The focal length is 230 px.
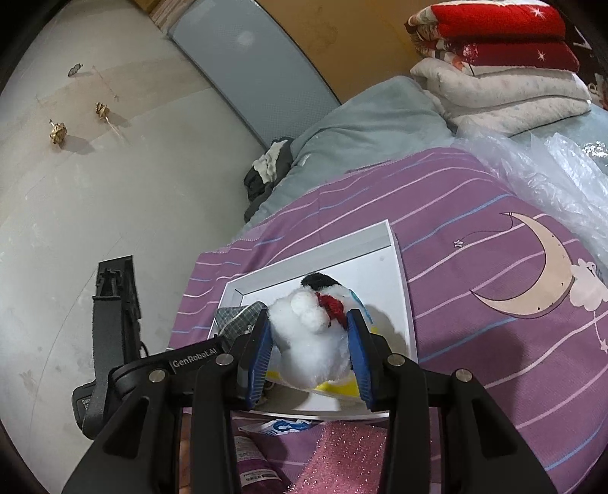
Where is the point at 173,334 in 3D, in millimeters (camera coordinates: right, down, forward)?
(-252, 146, 364)

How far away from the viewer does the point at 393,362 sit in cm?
6.7

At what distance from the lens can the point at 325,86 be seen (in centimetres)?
79.8

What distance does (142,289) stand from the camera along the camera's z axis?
464 millimetres

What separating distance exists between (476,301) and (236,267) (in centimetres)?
36.0

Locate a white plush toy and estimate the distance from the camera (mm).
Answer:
(315,342), 95 mm

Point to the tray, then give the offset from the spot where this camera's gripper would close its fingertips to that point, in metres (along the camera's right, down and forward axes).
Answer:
(401,274), offset (0.081, -0.020, 0.068)

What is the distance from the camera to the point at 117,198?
44.2cm

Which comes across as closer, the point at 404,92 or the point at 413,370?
the point at 413,370

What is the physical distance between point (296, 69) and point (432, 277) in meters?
0.989

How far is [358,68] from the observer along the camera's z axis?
0.696m

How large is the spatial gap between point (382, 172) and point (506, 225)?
0.208m

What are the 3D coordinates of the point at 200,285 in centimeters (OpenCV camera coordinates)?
(-22.4, 6.2, 44.2)

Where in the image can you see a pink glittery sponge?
(342, 456)

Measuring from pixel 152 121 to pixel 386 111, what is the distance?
755 mm

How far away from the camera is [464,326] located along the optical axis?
0.152m

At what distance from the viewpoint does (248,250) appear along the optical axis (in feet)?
1.401

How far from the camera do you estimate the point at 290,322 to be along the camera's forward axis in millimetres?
99

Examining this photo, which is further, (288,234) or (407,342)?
(288,234)

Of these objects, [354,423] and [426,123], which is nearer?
[354,423]
